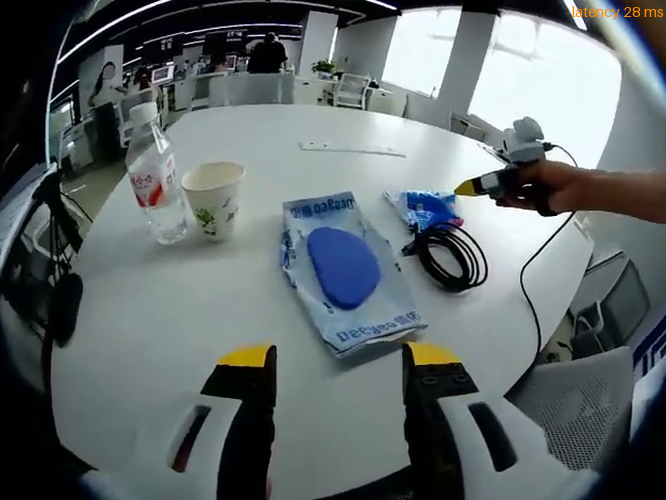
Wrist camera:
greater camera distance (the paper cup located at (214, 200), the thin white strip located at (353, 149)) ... thin white strip
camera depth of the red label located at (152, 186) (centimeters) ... 17.2
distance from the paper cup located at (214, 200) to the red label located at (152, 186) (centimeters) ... 7.6
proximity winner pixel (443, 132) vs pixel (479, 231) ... pixel (479, 231)
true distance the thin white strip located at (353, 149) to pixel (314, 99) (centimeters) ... 284.7
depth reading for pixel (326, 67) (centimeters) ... 267.9
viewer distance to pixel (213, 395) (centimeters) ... 6.3
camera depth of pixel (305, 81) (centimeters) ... 242.7
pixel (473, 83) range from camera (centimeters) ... 182.1
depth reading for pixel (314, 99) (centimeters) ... 265.2
